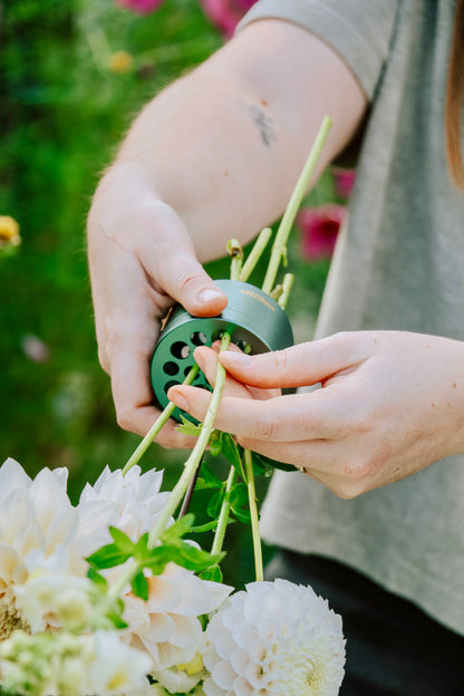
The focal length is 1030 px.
Let me check the distance from the green circular tool at pixel (196, 331) to the green flower stem at pixel (193, 454). Use inches. Use a full sentence.
=> Going straight from the green circular tool at pixel (196, 331) to the green flower stem at pixel (193, 454) covers 4.4 in.
How much greater is the camera distance to the green circular tool at pixel (196, 331) than to the green flower stem at pixel (193, 454), in inches? Use a full sentence.
=> The green circular tool at pixel (196, 331) is more remote from the camera than the green flower stem at pixel (193, 454) by 3.9 in.
Quick check: how far is point (235, 70) from point (411, 421), in inches? Use a full sentence.
=> The segment joining point (235, 70) and point (411, 421) has a length of 12.4 in.
Please report the distance between the lens and point (235, 70). Use inches. Use a full sentence.
=> In this image, the depth of point (235, 70) is roughly 27.5 in.
Depth estimate for point (411, 421), please. Use inches. Use a full sentence.
=> The depth at point (411, 421) is 19.4 in.
How far into the scene is point (154, 232), counting from the camera, in inches? Use a full sentence.
=> The z-distance from the camera to point (154, 232) is 21.9 in.
Let me know the depth of point (215, 228). Use inches. Use a full sentence.
=> The estimated depth of point (215, 228) from the camera is 25.3 in.
